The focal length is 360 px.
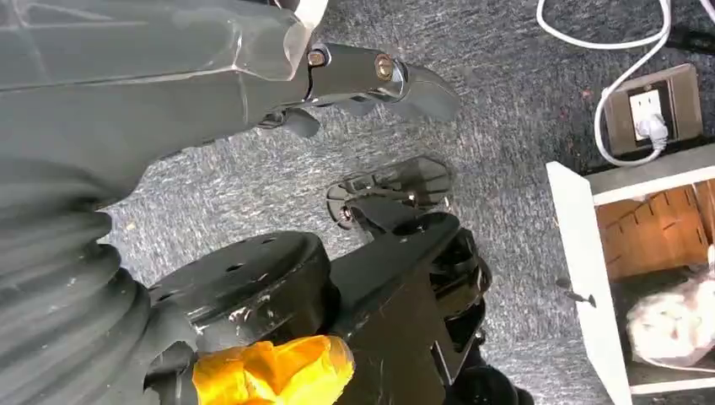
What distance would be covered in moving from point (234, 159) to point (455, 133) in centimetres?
46.1

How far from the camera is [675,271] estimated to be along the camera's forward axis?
1.922 ft

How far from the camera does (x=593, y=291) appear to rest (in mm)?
561

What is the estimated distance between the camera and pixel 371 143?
2.271 feet

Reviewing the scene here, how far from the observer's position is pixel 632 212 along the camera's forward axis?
0.596 meters

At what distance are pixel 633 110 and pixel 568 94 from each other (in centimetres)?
10.0

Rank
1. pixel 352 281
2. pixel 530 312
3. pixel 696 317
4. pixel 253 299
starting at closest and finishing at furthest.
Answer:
pixel 253 299, pixel 352 281, pixel 696 317, pixel 530 312

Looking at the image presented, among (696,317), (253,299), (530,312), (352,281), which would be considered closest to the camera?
(253,299)

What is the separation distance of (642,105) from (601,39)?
0.122 meters

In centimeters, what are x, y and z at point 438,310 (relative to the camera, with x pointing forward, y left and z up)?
(24.4, -5.2, -7.2)

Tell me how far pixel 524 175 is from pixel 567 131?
0.097 m

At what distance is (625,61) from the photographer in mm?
557

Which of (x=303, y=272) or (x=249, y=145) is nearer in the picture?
(x=303, y=272)

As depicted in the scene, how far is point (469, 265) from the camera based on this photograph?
0.907 ft

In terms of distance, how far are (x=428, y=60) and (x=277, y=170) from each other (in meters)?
0.368

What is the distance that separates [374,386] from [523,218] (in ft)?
1.853

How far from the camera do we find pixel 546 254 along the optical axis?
67.7 centimetres

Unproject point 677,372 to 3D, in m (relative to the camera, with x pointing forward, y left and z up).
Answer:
(0.572, -0.504, -0.269)

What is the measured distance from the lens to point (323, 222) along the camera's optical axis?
0.771 m

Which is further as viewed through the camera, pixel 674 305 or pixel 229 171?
pixel 229 171

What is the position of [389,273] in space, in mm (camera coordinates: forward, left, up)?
(224, -16, -43)

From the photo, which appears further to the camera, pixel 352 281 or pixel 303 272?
pixel 352 281

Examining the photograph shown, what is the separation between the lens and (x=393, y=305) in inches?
8.10
